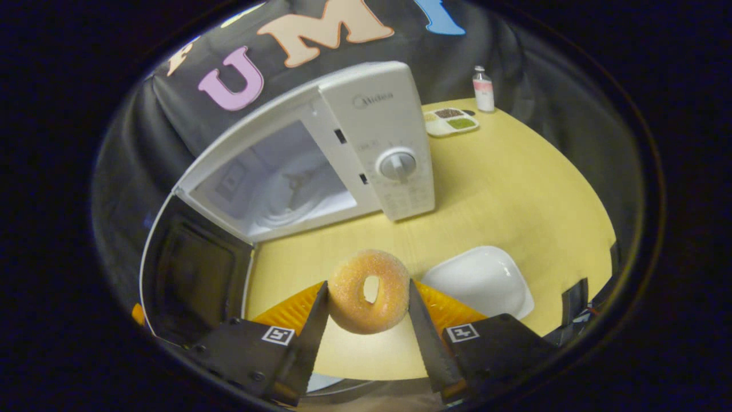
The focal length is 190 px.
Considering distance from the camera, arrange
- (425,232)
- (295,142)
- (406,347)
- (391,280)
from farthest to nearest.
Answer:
1. (295,142)
2. (425,232)
3. (406,347)
4. (391,280)

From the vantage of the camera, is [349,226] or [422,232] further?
[349,226]

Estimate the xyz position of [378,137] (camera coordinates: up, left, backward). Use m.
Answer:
(0.080, -0.012, -0.163)

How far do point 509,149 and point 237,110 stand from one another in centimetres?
88.1

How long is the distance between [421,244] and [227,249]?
0.383 meters

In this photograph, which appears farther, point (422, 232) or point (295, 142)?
point (295, 142)

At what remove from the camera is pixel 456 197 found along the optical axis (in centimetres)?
28.6

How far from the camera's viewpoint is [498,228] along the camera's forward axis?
22.6 centimetres

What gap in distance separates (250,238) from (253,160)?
10.05 inches

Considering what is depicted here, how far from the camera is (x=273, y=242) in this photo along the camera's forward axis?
0.374 m

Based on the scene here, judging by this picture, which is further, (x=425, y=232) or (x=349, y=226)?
(x=349, y=226)

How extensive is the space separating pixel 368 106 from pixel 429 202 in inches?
7.02

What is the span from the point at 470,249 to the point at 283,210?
345 millimetres

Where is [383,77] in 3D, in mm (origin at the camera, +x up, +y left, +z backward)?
(122, -14, -110)

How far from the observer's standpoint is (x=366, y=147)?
17.2 cm

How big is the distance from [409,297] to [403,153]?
154mm

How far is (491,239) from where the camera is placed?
0.728 ft

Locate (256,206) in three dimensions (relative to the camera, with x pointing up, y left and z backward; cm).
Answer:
(1.2, 26.0, -37.7)

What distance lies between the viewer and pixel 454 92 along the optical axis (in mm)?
469

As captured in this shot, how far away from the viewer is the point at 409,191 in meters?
0.235

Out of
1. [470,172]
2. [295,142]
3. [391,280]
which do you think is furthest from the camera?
[295,142]

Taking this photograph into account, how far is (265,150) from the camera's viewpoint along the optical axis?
17.72 inches

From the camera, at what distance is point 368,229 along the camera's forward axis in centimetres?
31.2
